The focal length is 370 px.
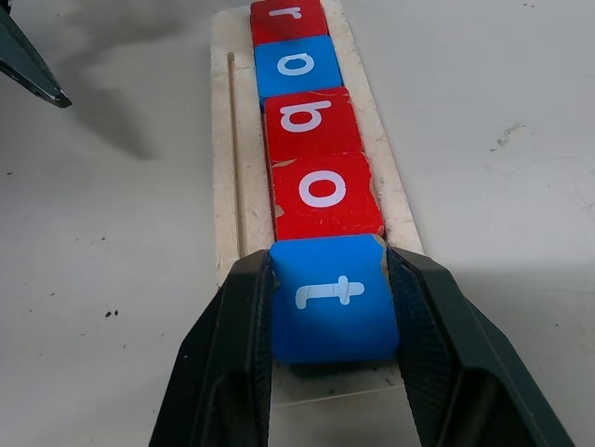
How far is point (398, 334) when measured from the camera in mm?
83

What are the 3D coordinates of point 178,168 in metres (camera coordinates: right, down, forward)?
(-0.042, -0.020, 0.135)

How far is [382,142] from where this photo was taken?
12.9 cm

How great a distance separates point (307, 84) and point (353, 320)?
0.090 meters

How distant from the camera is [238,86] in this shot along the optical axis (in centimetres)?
14.7

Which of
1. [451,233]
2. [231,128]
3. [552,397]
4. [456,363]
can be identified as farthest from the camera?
[231,128]

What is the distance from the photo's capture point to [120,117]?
0.152 metres

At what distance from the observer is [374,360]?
0.311ft

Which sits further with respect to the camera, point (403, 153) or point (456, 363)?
point (403, 153)

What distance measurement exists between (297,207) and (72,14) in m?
0.183

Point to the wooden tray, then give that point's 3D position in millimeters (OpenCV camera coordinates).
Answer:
[224,169], at (-24, -19, 128)

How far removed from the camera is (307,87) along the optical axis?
0.135 metres

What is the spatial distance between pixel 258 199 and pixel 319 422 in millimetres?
67

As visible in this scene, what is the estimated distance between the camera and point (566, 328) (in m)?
0.097

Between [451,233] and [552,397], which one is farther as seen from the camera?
[451,233]

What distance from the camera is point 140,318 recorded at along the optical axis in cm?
10.9

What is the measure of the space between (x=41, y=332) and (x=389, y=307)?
10.3cm

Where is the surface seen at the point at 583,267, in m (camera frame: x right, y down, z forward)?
(0.083, 0.013, 0.104)
